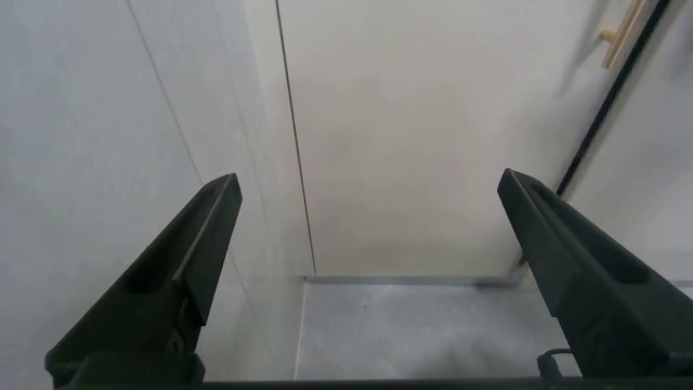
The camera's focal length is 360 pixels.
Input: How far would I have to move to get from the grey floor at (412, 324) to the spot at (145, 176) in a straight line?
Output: 691 millimeters.
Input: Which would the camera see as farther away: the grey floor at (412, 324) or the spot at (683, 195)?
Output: The grey floor at (412, 324).
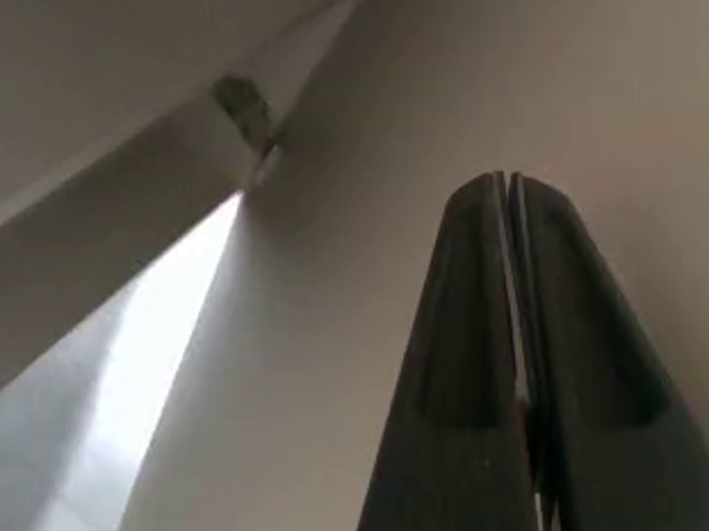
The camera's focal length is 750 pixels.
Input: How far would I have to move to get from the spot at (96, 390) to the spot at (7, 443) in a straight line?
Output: 81 millimeters.
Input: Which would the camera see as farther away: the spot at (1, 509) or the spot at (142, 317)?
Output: The spot at (142, 317).
